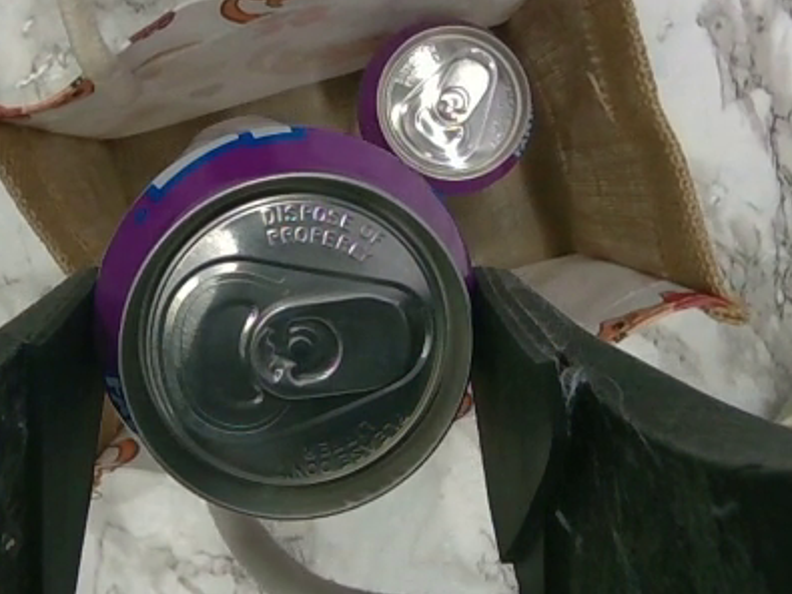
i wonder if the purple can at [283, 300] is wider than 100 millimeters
no
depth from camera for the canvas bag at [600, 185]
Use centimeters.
Maybe 30.6 centimeters.
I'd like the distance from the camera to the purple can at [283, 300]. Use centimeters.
I'd estimate 11.9 centimeters.
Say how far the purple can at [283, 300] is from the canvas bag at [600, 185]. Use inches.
Roughly 8.6 inches in a straight line.
